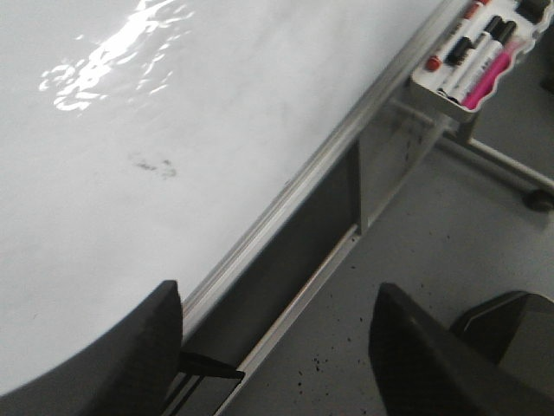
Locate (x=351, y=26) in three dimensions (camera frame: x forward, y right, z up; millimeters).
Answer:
(317, 54, 121)

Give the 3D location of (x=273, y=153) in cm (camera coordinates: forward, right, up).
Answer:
(30.4, -0.3, 2.6)

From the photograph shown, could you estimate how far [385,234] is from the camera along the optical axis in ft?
3.834

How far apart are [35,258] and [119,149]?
7.5 centimetres

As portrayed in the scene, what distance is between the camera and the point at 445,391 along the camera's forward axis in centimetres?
7.1

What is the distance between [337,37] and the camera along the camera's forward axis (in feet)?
1.026

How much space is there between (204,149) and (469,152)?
1146 mm

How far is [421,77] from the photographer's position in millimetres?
516

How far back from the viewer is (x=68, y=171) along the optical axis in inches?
9.42

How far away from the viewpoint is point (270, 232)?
30.7cm

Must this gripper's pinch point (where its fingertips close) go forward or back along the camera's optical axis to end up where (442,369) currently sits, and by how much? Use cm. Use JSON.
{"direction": "back", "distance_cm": 4.2}

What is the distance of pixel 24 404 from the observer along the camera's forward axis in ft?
0.201

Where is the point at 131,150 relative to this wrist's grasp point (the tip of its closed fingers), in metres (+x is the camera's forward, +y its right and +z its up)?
(0.138, -0.086, 0.057)

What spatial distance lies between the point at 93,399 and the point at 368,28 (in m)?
0.319

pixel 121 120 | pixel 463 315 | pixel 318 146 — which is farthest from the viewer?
pixel 463 315

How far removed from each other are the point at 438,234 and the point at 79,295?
105.5 cm

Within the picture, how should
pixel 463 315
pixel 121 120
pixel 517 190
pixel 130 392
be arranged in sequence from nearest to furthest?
pixel 130 392
pixel 121 120
pixel 463 315
pixel 517 190

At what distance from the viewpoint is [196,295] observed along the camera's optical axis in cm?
29.1

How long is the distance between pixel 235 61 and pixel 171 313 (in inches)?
8.26

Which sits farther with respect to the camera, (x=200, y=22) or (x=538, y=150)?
(x=538, y=150)

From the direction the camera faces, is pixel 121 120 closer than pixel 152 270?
Yes

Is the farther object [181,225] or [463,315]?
[463,315]

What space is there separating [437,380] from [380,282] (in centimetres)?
108.1

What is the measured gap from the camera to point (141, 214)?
0.865ft

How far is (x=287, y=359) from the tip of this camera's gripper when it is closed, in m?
1.011

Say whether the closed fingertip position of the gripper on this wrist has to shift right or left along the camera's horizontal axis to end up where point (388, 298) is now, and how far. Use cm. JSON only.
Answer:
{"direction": "right", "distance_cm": 2.7}

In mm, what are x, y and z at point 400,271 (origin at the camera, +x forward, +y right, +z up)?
(1116, 320, -211)
